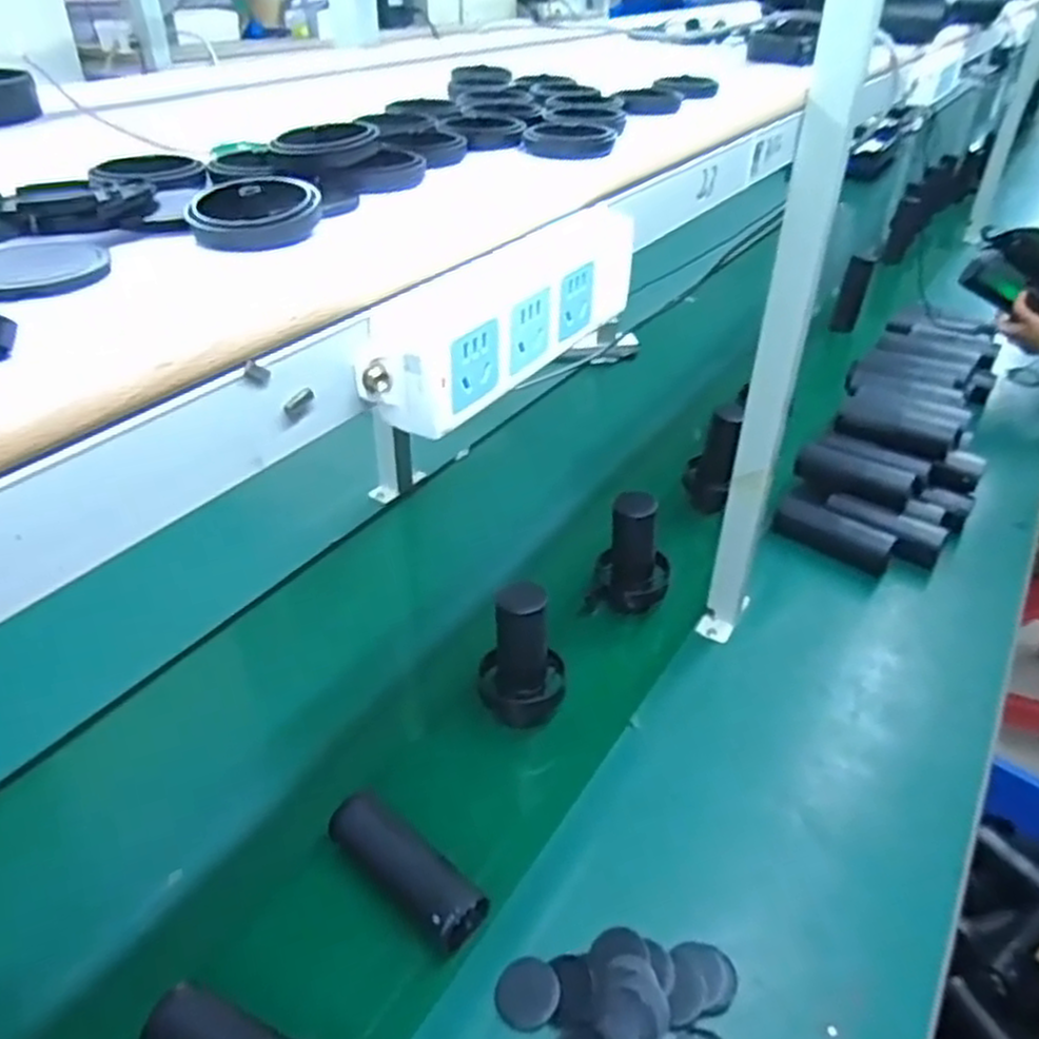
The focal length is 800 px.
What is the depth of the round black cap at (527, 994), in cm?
64.7
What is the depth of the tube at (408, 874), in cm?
71.2
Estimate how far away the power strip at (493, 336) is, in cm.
36.3
